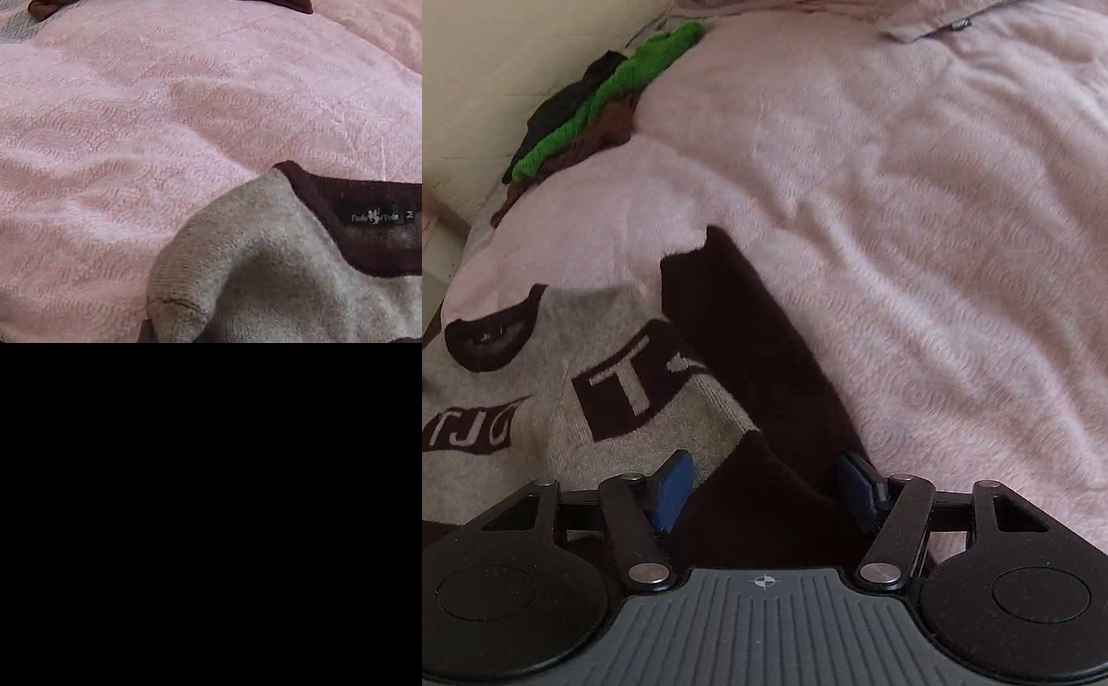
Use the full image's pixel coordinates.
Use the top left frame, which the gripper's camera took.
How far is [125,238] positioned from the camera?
19.8 centimetres

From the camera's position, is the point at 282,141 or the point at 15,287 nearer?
the point at 15,287

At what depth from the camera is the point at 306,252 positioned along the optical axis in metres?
0.167

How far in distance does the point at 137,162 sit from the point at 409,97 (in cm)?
24.4

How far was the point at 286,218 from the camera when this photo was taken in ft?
0.562

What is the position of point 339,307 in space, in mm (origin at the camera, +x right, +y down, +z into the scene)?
(56, 57, 165)

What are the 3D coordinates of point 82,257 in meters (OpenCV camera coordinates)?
(-0.062, 0.041, 0.191)

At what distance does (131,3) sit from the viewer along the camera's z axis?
411 millimetres

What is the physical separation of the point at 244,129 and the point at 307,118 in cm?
4.7

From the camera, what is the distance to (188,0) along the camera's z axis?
41.7 centimetres

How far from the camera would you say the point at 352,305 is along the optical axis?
0.170m

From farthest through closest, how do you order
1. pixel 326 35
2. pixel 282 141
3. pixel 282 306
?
pixel 326 35 > pixel 282 141 > pixel 282 306

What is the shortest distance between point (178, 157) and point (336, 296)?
0.122 meters

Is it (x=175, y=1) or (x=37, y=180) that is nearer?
(x=37, y=180)

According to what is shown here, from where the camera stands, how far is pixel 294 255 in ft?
0.539

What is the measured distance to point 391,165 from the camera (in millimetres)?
269

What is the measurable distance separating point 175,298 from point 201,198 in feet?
0.306
